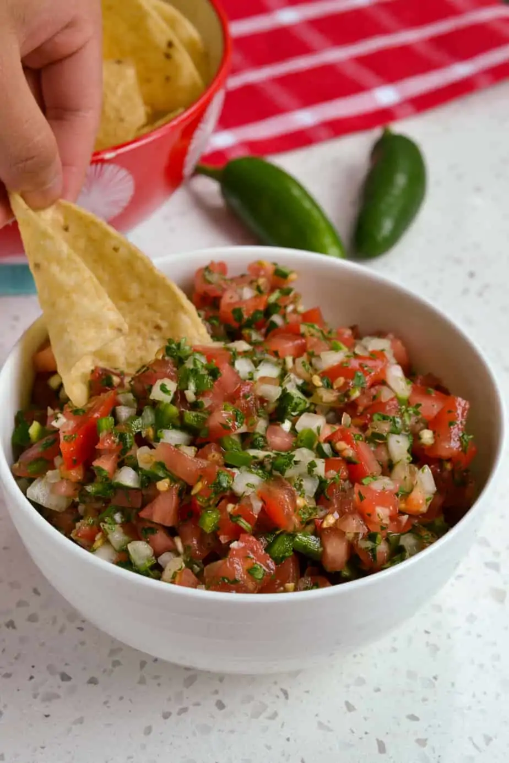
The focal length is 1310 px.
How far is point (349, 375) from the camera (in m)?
0.370
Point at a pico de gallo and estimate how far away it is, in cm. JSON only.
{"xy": [253, 448], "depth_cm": 35.1}
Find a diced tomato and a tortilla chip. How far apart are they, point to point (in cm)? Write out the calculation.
Diced tomato: at (85, 431), depth ≈ 35.1 cm
Tortilla chip: at (69, 300), depth ≈ 36.9 cm
Difference in the image plane ≈ 3.7 cm
Depth difference = 36.9 - 35.1 = 1.8 cm
Total distance = √(difference in the image plane² + depth difference²) = √(3.7² + 1.8²) = 4.1 cm
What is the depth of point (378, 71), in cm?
58.5
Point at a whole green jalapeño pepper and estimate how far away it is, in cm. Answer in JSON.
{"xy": [275, 205], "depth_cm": 48.7}
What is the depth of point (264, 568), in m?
0.331
